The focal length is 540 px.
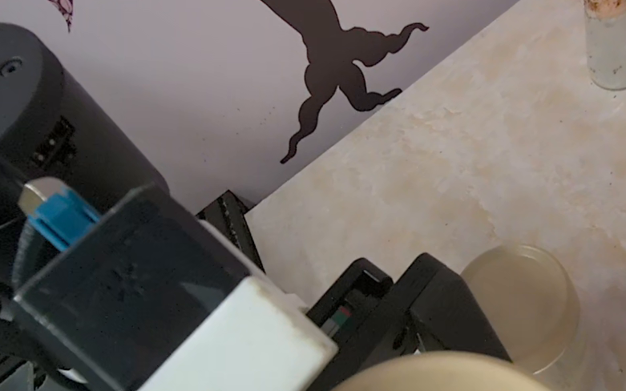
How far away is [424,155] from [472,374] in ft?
1.716

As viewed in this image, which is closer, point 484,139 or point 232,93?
point 484,139

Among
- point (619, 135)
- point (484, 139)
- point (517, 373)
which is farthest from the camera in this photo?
point (484, 139)

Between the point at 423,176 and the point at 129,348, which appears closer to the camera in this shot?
the point at 129,348

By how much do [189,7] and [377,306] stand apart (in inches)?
21.33

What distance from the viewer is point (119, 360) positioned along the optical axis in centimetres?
10.2

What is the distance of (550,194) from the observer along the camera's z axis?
48.3 cm

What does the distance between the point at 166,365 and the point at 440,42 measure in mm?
705

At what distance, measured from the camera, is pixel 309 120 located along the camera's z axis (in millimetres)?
758

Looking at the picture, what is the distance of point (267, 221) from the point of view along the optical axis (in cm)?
69.5

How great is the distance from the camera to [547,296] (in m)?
0.306

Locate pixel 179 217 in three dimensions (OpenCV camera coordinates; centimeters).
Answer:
(-2.3, 0.4, 11.1)

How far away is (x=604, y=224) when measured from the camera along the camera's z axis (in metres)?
0.431

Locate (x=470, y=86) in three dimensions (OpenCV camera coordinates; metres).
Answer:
(0.190, -0.122, 0.637)

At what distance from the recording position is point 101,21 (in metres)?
0.646

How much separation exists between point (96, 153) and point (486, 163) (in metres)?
0.439

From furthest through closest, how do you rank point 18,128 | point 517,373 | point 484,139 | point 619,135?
point 484,139 > point 619,135 > point 18,128 > point 517,373

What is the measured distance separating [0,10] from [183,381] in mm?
607

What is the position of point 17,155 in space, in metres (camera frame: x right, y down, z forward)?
(-0.072, -0.008, 0.168)

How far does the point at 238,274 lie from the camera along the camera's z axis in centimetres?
10.6

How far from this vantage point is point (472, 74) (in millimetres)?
648

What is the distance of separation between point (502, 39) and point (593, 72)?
0.161 m

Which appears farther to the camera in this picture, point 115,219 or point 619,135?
point 619,135
